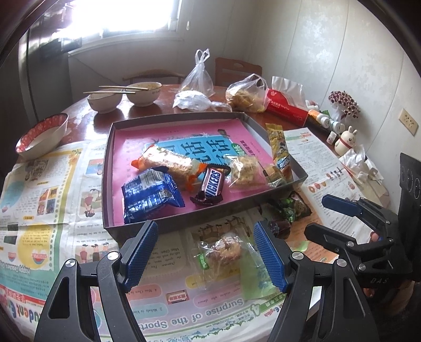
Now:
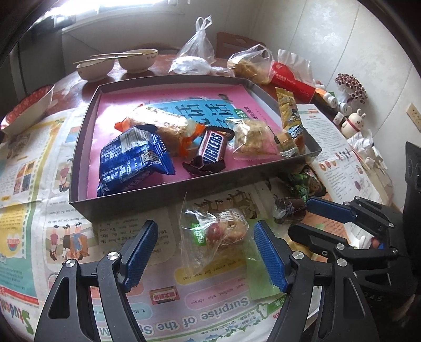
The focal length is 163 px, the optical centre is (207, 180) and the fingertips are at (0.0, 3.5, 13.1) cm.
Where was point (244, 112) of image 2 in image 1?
[240, 146]
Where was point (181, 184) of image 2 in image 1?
[189, 214]
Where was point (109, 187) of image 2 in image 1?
[134, 216]
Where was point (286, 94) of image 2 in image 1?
[275, 128]
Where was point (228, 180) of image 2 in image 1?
[225, 209]
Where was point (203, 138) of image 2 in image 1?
[205, 174]
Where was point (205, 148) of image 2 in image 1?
[207, 184]
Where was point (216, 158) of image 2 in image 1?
[215, 193]
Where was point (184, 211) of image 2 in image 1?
[192, 234]
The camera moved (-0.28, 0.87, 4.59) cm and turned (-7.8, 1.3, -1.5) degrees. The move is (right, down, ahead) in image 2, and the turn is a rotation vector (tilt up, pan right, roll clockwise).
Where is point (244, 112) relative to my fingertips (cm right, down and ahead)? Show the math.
In image 1: (240, 146)
Lens distortion: too large to triangulate
Depth: about 25.7 cm
Right of the camera: about 6.3 cm
Down from the camera: about -11.7 cm
From the fingertips = (right, down, depth) - fingertips = (6.3, -11.7, 25.7) - (0.0, 3.5, 13.1) = (6.3, -15.2, 12.6) cm
If I closed now, would that point be between the fingertips? no
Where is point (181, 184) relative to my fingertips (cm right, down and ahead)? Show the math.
In image 1: (189, 214)
Lens distortion: small
Without the rotation = (189, 214) rotated by (7.8, -1.3, 1.5) degrees = (185, 191)
Disparity in y = 191 - 184 = 7 px, too small to triangulate
Depth: about 12.2 cm
Right of the camera = (x - centre x) * depth / focal length = (181 - 207) * 12.2 / 163 = -1.9 cm
Down from the camera = (y - centre y) * depth / focal length = (184 - 180) * 12.2 / 163 = 0.3 cm
From the fingertips = (right, down, depth) - fingertips = (-1.9, 0.3, 12.2) - (0.0, 3.5, 13.1) = (-1.9, -3.2, -0.9) cm
If I closed now, would that point be between the fingertips? no
